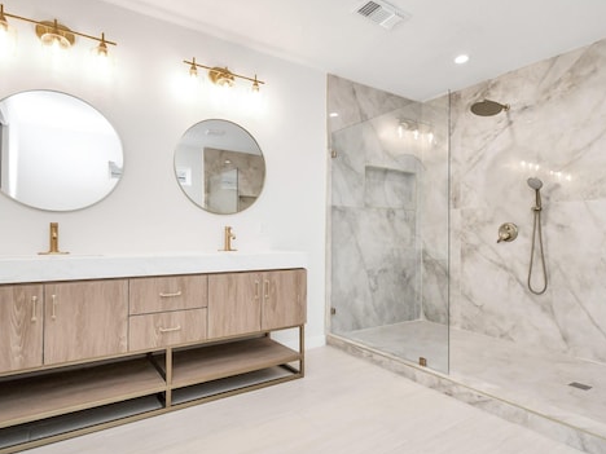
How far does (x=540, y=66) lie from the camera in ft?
10.2

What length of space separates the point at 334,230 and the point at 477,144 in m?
1.71

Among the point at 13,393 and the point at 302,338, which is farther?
the point at 302,338

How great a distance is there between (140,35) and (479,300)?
12.0 ft

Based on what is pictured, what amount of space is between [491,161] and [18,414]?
3.93 metres

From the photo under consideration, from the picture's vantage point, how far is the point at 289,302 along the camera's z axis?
260 centimetres

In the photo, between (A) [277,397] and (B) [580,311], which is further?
(B) [580,311]

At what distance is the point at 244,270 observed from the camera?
2.42m

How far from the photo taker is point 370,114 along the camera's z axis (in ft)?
12.3

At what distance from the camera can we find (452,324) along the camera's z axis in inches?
148

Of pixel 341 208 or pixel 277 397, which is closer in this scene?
pixel 277 397

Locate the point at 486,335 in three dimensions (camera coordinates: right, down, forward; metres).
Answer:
(1.76, 1.04, 3.44)

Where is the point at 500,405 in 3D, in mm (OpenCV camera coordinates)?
(1116, 1009, 2023)

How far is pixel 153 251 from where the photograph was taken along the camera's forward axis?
99.5 inches

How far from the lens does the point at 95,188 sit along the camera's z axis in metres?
2.34

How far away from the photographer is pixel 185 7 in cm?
249

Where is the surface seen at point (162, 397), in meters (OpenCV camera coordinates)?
(-0.85, 1.04, 2.23)

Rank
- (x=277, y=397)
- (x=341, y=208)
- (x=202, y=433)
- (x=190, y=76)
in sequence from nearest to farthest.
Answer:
(x=202, y=433) < (x=277, y=397) < (x=190, y=76) < (x=341, y=208)

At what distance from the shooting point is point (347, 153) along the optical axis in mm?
3344

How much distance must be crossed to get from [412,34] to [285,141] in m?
1.28

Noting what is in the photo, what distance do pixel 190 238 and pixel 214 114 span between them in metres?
0.96

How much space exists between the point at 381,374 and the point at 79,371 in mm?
1999

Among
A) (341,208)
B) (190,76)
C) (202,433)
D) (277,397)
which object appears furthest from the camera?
(341,208)
